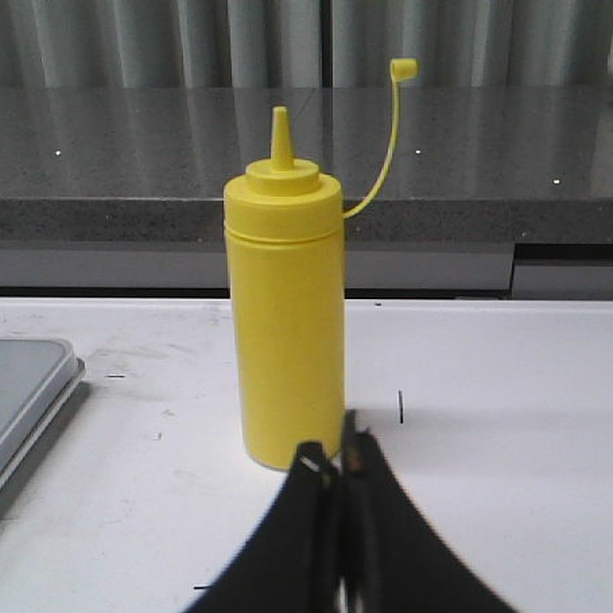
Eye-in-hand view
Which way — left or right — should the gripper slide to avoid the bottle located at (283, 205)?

right

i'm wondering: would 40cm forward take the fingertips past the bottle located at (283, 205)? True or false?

true

